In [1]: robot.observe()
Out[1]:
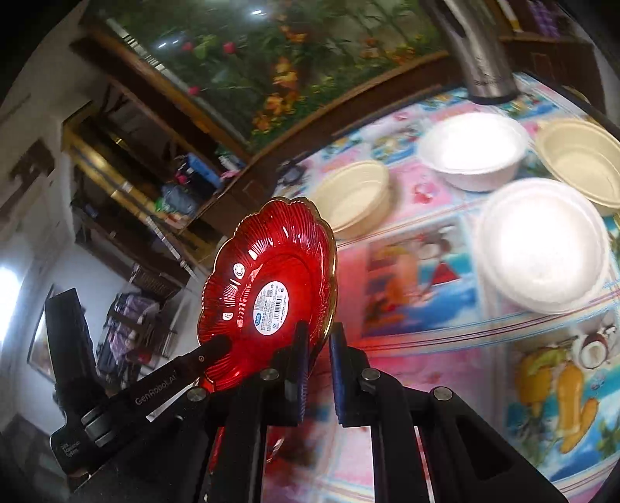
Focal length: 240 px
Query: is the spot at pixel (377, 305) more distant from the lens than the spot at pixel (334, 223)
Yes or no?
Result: no
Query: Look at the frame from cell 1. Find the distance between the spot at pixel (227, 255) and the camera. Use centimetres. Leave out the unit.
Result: 21.3
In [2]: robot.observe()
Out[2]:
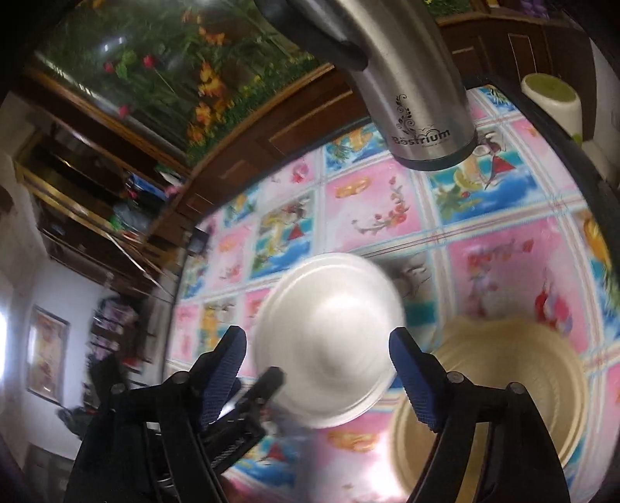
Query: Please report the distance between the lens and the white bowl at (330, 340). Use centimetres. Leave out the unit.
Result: 23.9
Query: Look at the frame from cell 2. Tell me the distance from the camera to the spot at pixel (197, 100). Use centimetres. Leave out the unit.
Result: 87.7
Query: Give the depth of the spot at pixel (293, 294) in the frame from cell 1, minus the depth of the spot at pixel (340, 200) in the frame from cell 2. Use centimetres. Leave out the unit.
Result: -14.8
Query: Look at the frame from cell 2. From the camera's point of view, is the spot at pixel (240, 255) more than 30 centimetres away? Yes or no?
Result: yes
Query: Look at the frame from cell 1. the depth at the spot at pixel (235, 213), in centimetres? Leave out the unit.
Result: 160.5
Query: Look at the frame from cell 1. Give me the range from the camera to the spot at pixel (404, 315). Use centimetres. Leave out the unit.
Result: 21.9
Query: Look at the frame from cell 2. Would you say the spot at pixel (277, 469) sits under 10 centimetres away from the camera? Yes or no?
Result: no
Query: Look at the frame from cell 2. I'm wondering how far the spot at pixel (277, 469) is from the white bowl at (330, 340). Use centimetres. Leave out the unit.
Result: 17.8
